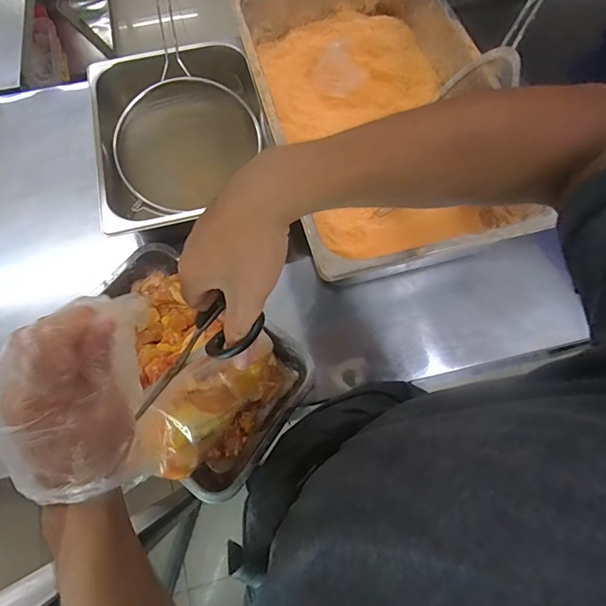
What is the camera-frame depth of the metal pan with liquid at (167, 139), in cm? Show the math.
Edge pixels: (182, 46), (182, 222)
Physical span across the view: about 27.8 cm
Span in pixels = 222 - 46 = 176 px
Focal length: about 410 px
Depth = focal length * physical span / span in pixels = 410 * 27.8 / 176 = 64.8 cm
